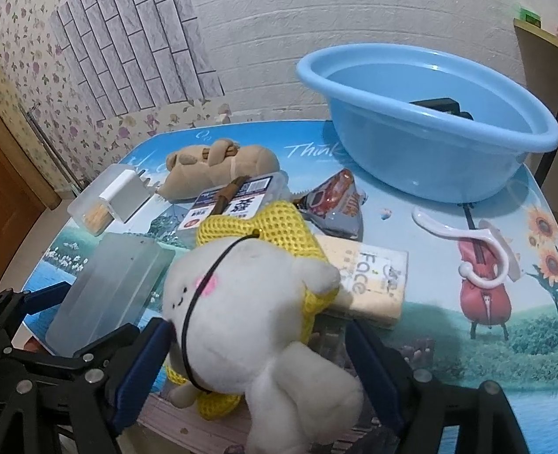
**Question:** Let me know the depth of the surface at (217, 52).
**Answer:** 65.8 cm.

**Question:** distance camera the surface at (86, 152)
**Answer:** 109.8 cm.

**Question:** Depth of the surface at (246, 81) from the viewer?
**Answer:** 72.3 cm.

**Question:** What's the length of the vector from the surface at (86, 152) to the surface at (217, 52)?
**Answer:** 93.6 cm.

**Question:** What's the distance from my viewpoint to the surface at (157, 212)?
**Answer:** 25.2 cm.

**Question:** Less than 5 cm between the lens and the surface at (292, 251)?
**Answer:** No.

